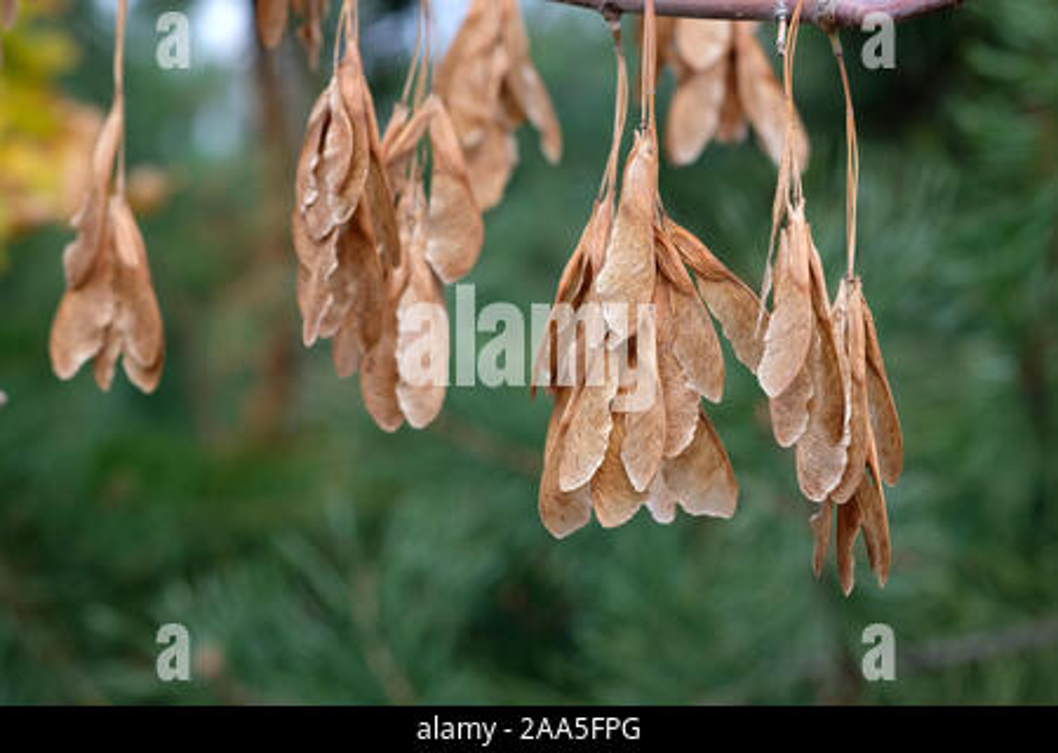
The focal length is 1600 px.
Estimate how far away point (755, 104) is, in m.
0.316
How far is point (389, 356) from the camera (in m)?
0.275
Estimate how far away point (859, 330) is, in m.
0.246
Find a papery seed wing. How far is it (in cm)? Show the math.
Location: (422, 330)
Edges: (417, 191), (422, 427)
Apparent size = √((422 - 417)² + (427 - 191)²) = 236 px
True size ≈ 4.0 cm
Distance from the camera = focal length · true size / apparent size = 1600 · 4.0 / 236 = 27.1 cm
